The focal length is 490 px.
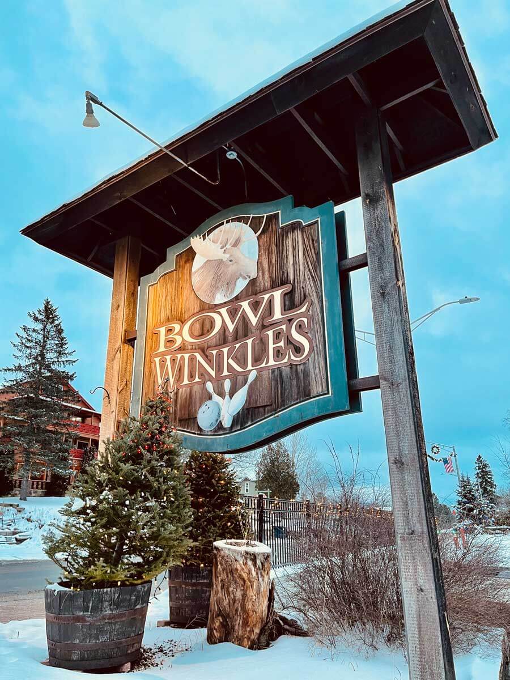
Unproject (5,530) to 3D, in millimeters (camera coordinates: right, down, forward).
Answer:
(-9478, 7218, 18781)

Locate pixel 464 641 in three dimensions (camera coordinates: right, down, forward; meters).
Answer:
(1.80, 2.58, 4.23)

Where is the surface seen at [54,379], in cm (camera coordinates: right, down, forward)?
(-1109, 221, 2731)

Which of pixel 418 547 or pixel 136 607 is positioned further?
pixel 136 607

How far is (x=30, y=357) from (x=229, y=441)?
26.9m

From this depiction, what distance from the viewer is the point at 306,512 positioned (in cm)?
598

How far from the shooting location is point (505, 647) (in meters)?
4.29

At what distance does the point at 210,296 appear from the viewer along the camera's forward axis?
13.9 ft

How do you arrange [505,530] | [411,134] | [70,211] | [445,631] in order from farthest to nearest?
[505,530] > [70,211] > [411,134] > [445,631]

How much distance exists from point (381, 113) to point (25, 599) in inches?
329

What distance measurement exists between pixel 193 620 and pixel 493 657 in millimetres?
2633

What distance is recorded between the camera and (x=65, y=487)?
2773 cm

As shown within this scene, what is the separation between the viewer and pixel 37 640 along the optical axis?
4.13 metres

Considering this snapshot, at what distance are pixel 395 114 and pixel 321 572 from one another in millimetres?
4121

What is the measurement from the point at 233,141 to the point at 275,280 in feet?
3.95

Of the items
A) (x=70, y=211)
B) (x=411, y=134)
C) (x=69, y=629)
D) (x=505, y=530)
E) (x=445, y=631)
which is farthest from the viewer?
(x=505, y=530)

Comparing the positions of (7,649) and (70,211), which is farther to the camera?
(70,211)

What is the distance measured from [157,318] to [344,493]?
8.62 ft

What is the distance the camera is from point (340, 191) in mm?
4484

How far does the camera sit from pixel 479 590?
456 centimetres

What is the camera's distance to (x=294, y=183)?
15.0 ft

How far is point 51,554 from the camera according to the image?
3668 millimetres

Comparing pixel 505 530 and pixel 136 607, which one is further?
pixel 505 530
